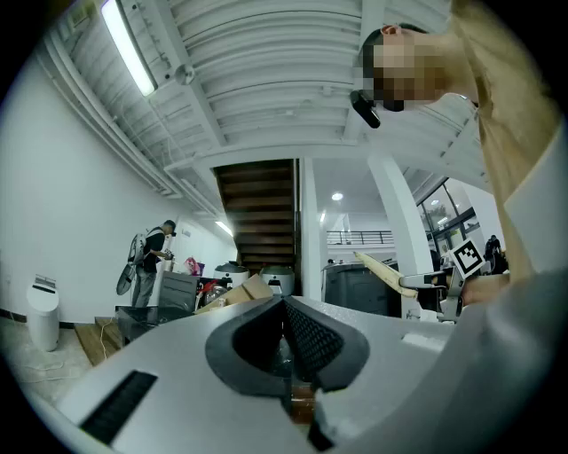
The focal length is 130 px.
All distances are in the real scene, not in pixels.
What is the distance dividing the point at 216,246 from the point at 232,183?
9.141 feet

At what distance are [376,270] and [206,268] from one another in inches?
168.07

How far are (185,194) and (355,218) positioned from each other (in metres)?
7.765

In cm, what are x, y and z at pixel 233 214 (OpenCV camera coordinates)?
(-98.6, -26.4, 252.6)

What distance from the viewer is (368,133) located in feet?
4.853

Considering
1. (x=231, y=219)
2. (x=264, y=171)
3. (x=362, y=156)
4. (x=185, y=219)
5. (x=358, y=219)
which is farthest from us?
(x=358, y=219)

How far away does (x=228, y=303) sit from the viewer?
854 millimetres

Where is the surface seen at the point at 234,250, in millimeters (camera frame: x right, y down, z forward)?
(-2009, 934, 5223)

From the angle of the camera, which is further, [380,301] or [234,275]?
[234,275]

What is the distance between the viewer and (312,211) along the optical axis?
1.344 meters

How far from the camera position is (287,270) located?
201.9 centimetres

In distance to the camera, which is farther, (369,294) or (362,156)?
(362,156)

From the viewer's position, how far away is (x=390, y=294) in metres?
1.017

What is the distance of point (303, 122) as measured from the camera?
1454 millimetres

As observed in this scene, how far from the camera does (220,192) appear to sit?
216.1cm

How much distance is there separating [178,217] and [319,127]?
3380 millimetres

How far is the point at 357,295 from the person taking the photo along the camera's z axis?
3.389ft
